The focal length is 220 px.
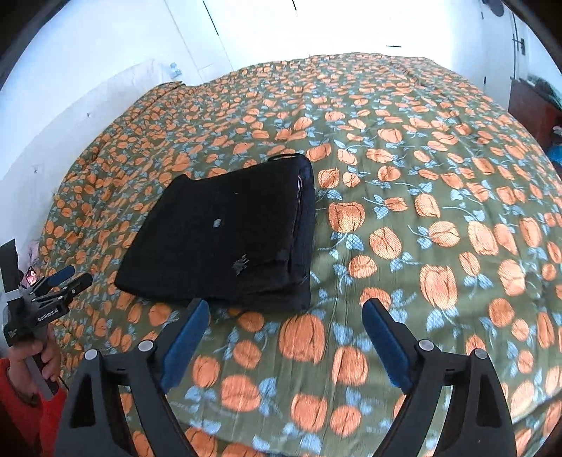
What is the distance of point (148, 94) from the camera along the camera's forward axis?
966mm

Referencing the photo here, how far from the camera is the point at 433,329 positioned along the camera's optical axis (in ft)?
0.52

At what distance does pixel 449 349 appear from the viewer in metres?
0.14

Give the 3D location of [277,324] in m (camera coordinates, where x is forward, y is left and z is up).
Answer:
(0.209, 0.007, -0.084)

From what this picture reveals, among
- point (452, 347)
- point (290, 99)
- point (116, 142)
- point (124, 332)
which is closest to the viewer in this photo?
point (452, 347)

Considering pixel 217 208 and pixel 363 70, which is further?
pixel 363 70

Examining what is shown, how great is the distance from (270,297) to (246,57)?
228.4cm

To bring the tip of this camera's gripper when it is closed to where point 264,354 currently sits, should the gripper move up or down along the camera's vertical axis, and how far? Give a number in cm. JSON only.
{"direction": "down", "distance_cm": 7.4}

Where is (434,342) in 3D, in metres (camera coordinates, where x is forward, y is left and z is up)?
(0.150, -0.140, -0.095)

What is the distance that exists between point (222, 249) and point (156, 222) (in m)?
0.17

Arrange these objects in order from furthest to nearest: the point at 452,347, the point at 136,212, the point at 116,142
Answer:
1. the point at 116,142
2. the point at 136,212
3. the point at 452,347

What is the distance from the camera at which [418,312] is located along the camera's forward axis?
0.17 metres

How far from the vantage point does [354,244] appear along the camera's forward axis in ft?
0.78

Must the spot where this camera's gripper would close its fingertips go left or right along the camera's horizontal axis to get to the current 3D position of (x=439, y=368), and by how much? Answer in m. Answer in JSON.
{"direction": "right", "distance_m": 0.054}

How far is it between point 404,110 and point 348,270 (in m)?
0.42

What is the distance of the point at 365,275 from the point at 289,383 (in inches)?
5.17

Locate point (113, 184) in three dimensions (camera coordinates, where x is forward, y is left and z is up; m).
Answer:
(0.615, 0.651, 0.218)

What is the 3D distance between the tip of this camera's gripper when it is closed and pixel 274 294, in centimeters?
8.0

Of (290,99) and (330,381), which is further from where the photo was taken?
(290,99)

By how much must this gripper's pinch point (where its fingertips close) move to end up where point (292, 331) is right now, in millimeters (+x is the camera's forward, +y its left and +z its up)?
(71, -6, -52)

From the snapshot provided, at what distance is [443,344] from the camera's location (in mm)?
145

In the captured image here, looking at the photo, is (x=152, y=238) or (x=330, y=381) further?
(x=152, y=238)

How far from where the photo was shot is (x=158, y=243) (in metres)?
0.29

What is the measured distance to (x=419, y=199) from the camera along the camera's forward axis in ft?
0.79

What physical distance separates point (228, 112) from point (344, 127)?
500mm

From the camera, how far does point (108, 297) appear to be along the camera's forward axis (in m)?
0.30
